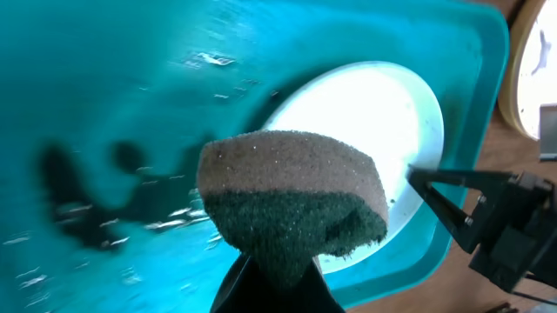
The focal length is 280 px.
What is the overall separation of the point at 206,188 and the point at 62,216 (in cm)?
15.2

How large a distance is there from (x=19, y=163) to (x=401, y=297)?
0.40 metres

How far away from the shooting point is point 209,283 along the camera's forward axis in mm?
232

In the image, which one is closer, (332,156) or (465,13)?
(332,156)

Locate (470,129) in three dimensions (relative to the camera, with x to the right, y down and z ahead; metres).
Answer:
(0.194, -0.029, 0.285)

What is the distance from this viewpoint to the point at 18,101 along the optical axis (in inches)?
5.72

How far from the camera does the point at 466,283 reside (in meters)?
0.41

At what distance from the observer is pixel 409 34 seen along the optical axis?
0.739 feet

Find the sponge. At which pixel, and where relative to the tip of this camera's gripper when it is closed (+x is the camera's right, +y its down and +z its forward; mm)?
(291,196), offset (4, -24, -27)

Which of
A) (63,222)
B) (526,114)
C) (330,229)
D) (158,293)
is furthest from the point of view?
(526,114)

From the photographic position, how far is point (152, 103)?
170 millimetres

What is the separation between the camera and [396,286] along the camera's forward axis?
1.078 feet

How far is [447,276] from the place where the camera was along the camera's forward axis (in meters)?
0.38

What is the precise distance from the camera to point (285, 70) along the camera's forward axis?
0.641 feet

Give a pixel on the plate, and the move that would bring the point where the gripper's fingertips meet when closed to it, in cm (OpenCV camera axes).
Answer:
(383, 114), offset (8.7, -6.9, 13.7)

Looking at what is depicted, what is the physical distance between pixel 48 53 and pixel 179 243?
142 millimetres

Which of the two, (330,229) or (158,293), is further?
(158,293)

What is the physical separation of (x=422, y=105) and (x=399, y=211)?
0.11m

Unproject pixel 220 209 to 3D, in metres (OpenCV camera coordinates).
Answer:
(-0.015, 0.013, 0.071)
